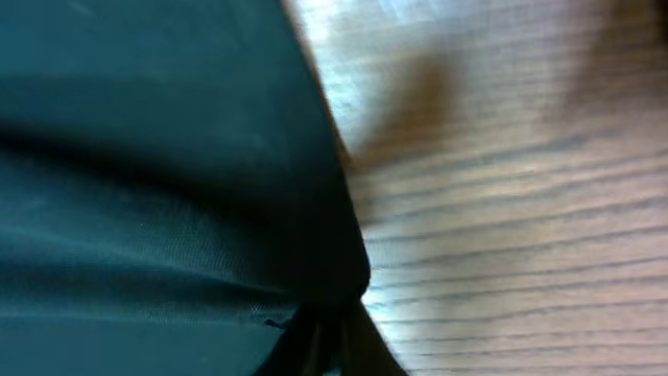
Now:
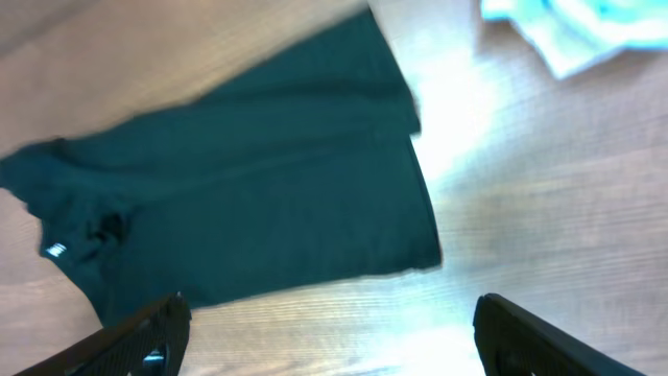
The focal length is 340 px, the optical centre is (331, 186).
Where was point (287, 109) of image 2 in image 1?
[34, 169]
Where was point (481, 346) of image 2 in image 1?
on the gripper
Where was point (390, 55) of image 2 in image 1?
[309, 82]
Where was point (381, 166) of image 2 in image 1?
[272, 331]
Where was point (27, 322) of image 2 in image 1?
out of view
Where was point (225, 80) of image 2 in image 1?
out of view
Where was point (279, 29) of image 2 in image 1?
out of view
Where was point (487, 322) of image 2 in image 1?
on the gripper
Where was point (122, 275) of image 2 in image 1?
out of view
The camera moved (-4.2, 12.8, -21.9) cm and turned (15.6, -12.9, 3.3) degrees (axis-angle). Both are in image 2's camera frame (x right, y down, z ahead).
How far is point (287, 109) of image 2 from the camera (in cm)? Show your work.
In image 1: (34, 169)
Lens distortion: small
Without the rotation = (34, 169) rotated by (-15.6, 12.9, -3.3) degrees = (145, 272)
Disparity in y = 272 - 109 = 163 px
Pixels from centre = 272 - 186 = 86 px
Depth = (focal length × move down - pixels from centre × move ahead) / disparity = (340 × 12.8 - 86 × (-21.9)) / 163 = (4352 - (-1883.4)) / 163 = 6235.4 / 163 = 38.3 cm
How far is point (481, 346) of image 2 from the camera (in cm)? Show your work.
In image 1: it moves with the camera, so can't triangulate
Depth by eye ≈ 9.1 cm
